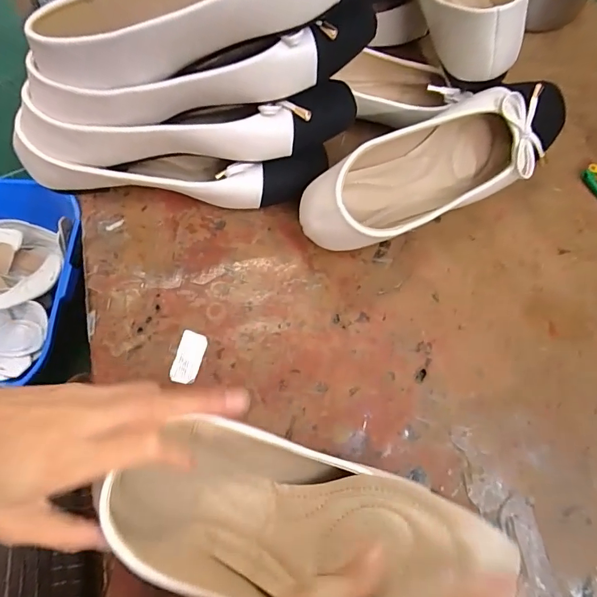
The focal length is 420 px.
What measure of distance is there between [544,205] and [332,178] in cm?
22.0

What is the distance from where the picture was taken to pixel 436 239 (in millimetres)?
379

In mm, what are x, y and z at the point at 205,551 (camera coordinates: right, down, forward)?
(-57, 156, 260)

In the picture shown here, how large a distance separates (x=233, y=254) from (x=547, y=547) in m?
0.32

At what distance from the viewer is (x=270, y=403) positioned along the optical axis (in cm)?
31.5

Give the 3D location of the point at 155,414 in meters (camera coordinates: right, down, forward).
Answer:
(-0.081, 0.065, 0.237)

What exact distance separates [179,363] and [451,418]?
0.687 feet

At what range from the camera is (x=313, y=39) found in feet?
0.96

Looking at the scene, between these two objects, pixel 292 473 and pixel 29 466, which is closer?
pixel 29 466

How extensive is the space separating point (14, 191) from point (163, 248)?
883mm

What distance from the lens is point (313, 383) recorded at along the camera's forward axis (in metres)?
0.32

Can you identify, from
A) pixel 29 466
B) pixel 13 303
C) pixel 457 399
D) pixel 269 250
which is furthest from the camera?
pixel 13 303

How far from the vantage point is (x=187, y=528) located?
26.5 centimetres

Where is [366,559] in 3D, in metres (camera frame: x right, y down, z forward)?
(0.034, 0.131, 0.211)

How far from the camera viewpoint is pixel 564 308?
1.186 ft

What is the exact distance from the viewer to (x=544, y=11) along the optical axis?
18.85 inches

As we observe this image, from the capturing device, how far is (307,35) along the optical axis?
29.2 centimetres

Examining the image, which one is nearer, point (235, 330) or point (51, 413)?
point (51, 413)

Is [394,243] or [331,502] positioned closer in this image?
[331,502]

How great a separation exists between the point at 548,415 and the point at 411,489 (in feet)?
0.48

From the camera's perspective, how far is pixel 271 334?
1.104 ft

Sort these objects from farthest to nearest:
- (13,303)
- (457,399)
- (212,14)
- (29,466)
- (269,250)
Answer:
(13,303) > (269,250) > (457,399) > (212,14) > (29,466)

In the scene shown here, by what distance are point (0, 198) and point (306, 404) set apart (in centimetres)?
106.3
